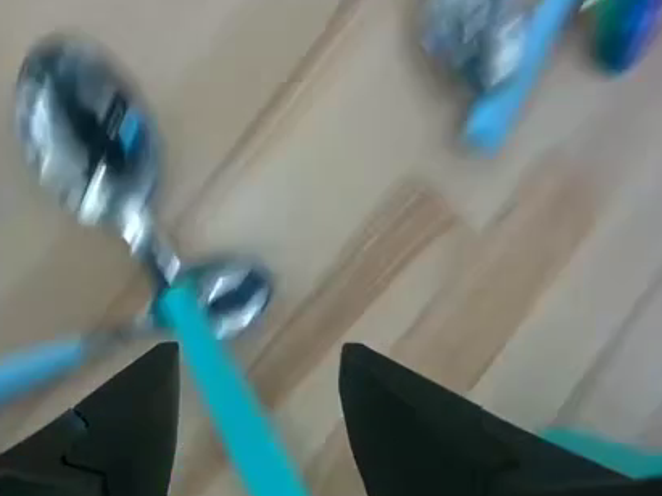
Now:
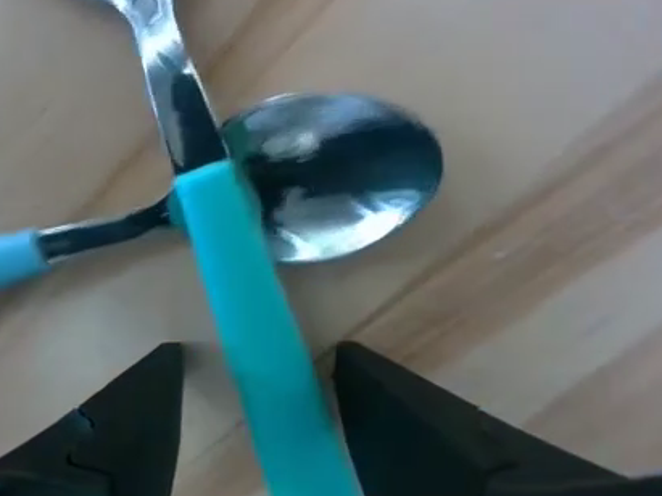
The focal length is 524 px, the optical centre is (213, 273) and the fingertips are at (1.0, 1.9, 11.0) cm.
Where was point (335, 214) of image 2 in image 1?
[234, 312]
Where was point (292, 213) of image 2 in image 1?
[217, 311]
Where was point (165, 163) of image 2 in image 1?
[137, 298]
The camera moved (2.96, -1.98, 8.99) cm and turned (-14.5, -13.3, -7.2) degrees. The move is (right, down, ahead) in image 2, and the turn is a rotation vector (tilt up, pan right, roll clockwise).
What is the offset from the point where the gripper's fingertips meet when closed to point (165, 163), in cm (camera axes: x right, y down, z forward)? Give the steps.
Same point in image 1: (137, 298)
Lens distortion: small
Corrected for the turn = (137, 298) rotated by (14.5, 13.3, 7.2) degrees = (265, 162)
Parallax in x = 265 − 165 = 100 px
Pixels from centre = 265 − 213 = 52 px
Depth = (focal length × move right − pixels from centre × move ahead) ÷ parallax = (524 × 2.96 − 52 × 8.99) ÷ 100 = (1551.04 − 467.48) ÷ 100 = 1083.56 ÷ 100 = 10.8 cm
Right of the camera = (x − centre x) × depth ÷ focal length = (165 − 213) × 10.8 ÷ 524 = -1.0 cm
Down from the camera = (y − centre y) × depth ÷ focal length = (163 − 273) × 10.8 ÷ 524 = -2.3 cm
From the fingertips = (right, down, depth) − fingertips = (-1.0, -2.3, 10.8) − (1.0, 1.9, 11.0) = (-2.0, -4.2, -0.2) cm
Is that point where the fingertips would close? no
